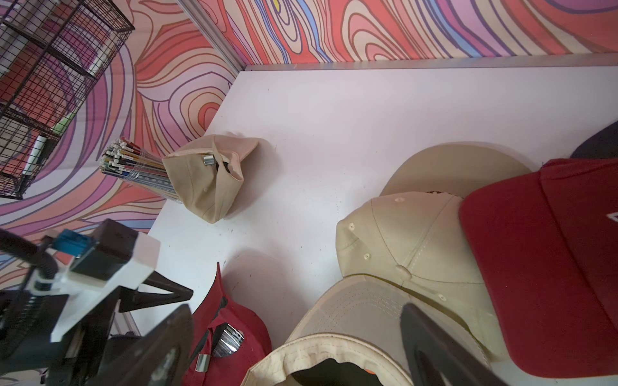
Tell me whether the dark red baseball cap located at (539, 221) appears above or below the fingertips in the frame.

The dark red baseball cap located at (539, 221) appears above the fingertips in the frame.

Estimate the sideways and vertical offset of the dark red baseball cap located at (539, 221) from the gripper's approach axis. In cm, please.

You'd move 21.7 cm right and 2.1 cm down.

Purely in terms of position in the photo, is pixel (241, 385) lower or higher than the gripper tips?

Pixel (241, 385) is lower in the photo.

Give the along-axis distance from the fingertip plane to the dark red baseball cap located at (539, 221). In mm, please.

Around 103 mm forward.

